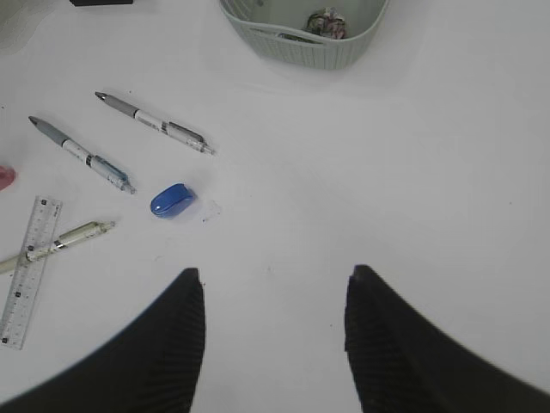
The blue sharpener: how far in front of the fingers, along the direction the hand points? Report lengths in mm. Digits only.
274
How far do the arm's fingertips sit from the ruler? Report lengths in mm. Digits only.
426
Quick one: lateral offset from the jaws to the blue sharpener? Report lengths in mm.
92 to the left
